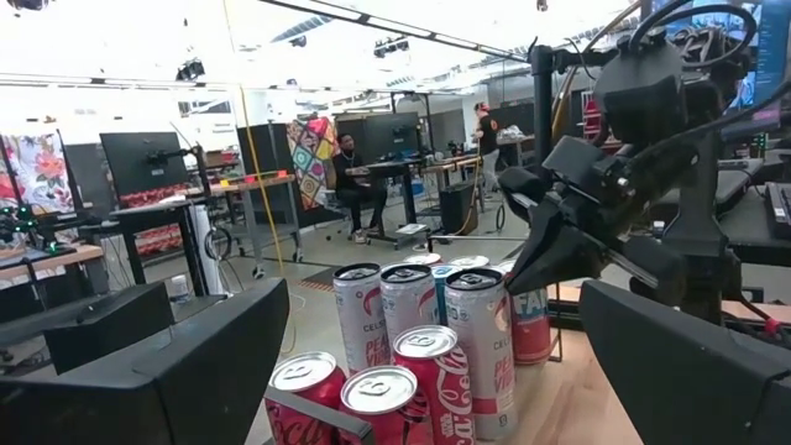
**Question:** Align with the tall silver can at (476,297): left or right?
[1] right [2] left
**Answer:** 1

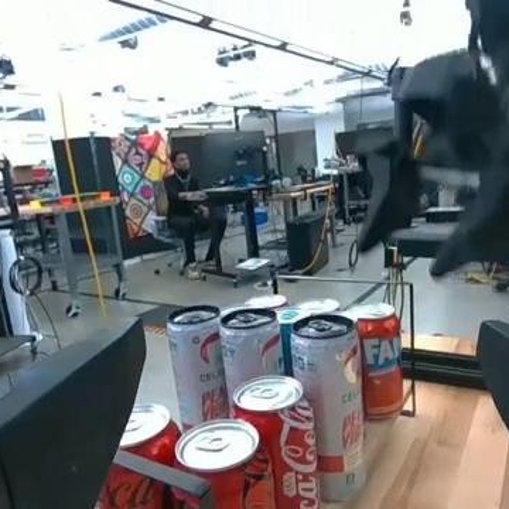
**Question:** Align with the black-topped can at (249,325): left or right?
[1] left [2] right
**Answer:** 1

